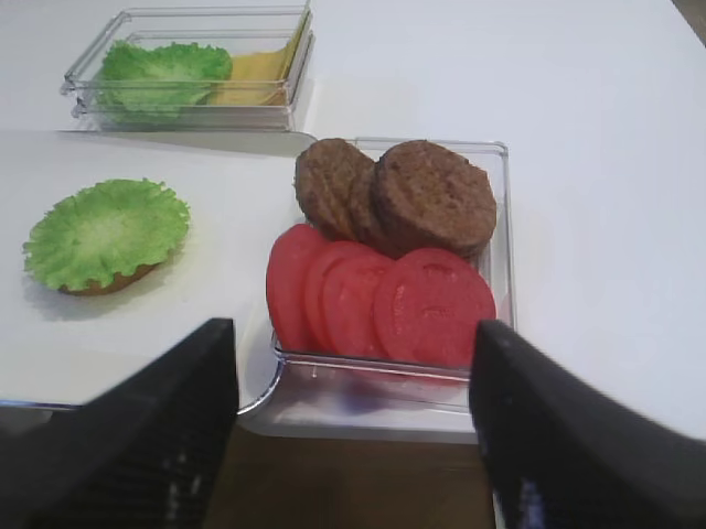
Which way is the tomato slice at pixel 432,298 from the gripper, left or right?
Right.

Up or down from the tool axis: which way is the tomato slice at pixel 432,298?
Down.

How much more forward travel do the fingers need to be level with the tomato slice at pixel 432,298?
18.4 centimeters.

